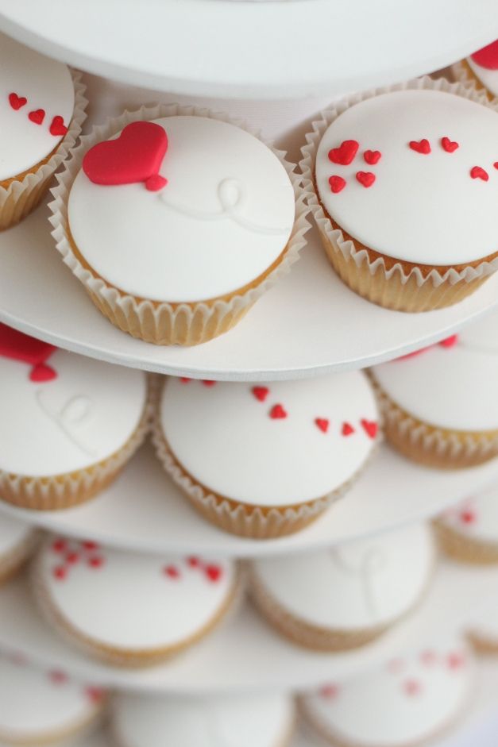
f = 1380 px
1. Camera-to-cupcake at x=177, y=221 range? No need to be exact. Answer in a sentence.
Relative to the camera, the cupcake at x=177, y=221 sits at a depth of 15 in.
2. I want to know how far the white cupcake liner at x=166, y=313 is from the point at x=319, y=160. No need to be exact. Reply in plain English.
Straight-line distance, the white cupcake liner at x=166, y=313 to the point at x=319, y=160: 3 in.
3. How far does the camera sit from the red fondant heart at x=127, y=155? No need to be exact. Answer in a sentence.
In this image, the depth of the red fondant heart at x=127, y=155 is roughly 15 in.
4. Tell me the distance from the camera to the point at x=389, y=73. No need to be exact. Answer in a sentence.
The distance from the camera to the point at x=389, y=73 is 14 in.
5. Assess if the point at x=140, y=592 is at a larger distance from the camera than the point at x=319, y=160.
yes
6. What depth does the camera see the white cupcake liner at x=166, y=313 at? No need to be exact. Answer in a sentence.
Measured from the camera, the white cupcake liner at x=166, y=313 is 15 in away.
